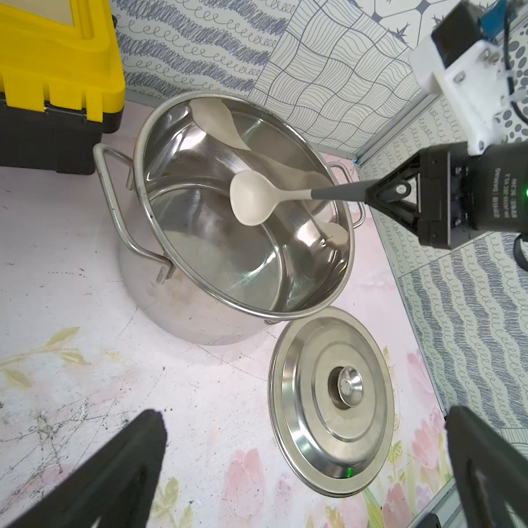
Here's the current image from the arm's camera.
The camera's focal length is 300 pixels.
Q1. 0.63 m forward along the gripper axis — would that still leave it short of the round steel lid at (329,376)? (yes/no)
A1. no

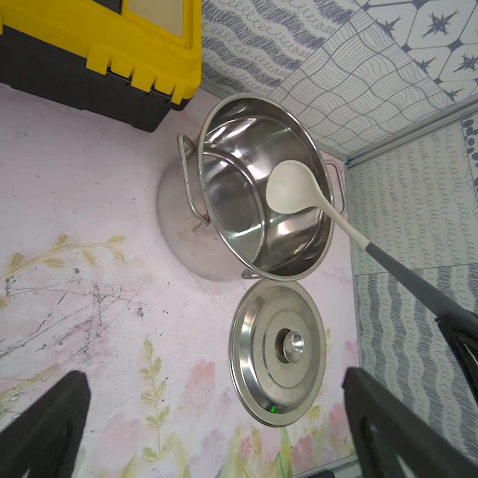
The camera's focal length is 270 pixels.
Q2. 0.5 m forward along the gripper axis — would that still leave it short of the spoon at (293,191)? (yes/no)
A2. no

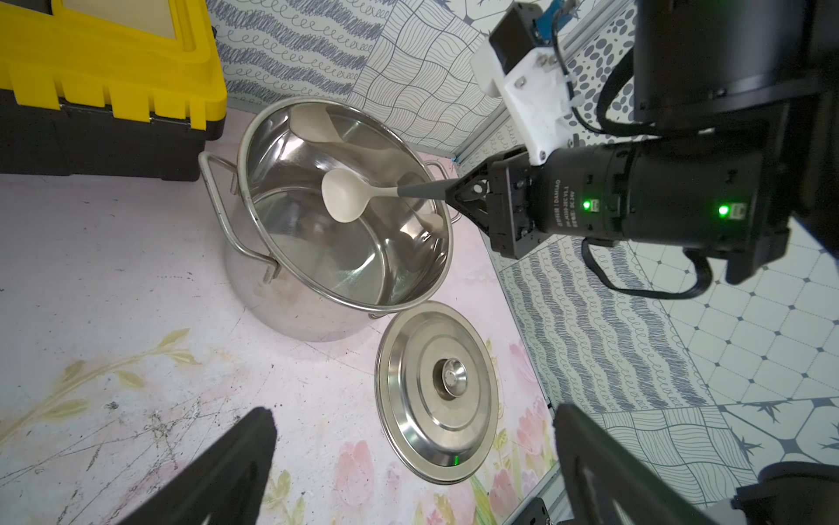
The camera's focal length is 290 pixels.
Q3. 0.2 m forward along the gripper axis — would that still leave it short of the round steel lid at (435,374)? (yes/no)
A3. yes

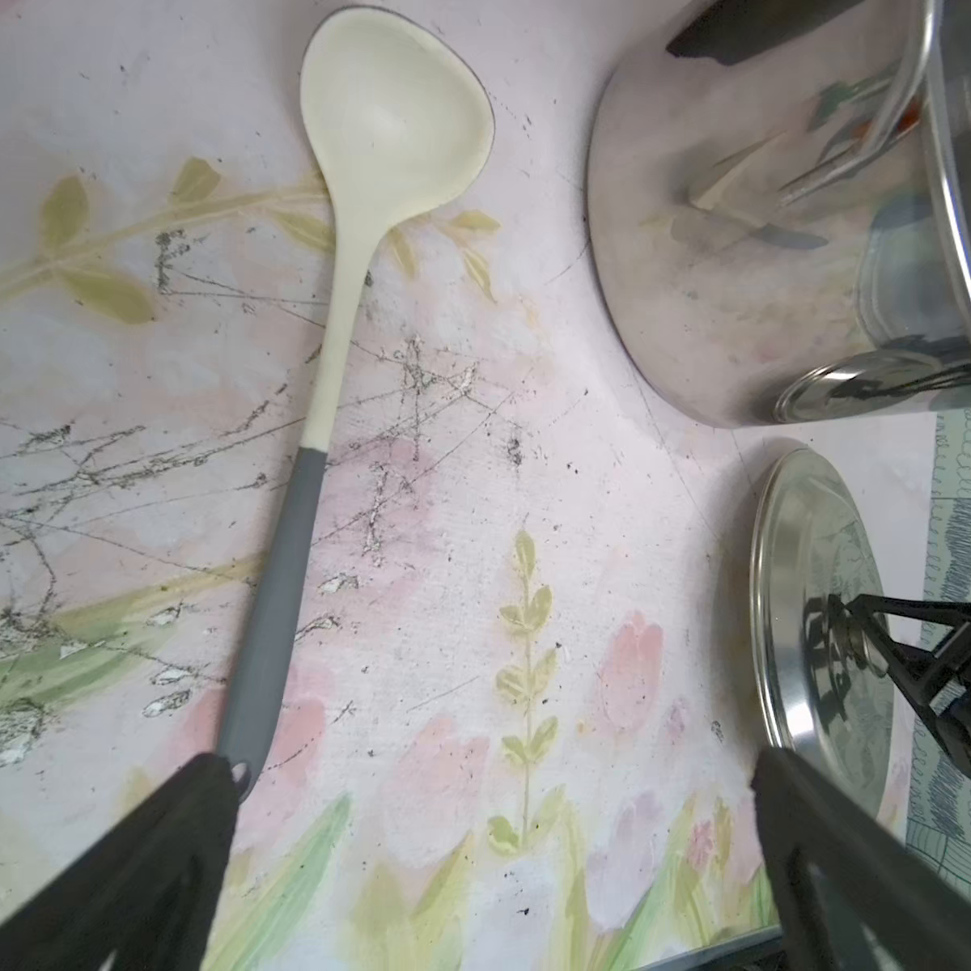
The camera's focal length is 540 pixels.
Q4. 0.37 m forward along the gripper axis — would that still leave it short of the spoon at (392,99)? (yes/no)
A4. no

